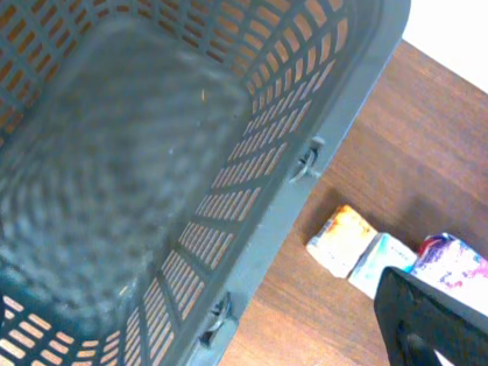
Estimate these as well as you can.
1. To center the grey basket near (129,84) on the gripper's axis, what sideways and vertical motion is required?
Left by 0.08 m, down by 0.06 m
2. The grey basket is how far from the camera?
0.48 m
